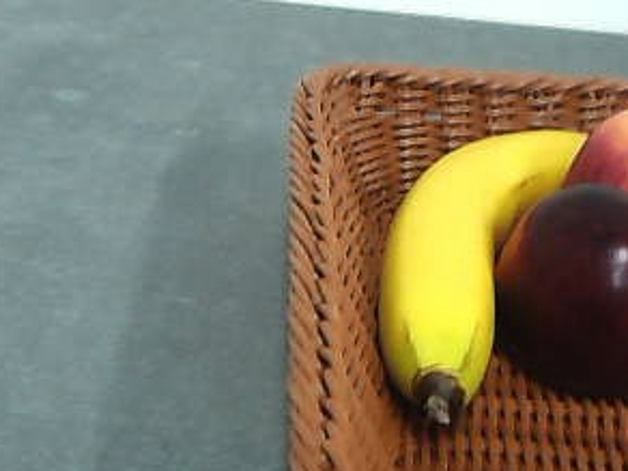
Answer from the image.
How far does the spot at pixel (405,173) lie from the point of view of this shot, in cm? ~43.3 cm
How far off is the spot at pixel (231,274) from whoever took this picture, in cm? ~39.3 cm
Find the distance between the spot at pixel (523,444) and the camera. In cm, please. ~30.0 cm
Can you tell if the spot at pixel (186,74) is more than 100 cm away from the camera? No
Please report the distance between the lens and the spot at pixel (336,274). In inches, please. ~11.1 in
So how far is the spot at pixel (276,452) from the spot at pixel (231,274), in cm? ~10.7 cm
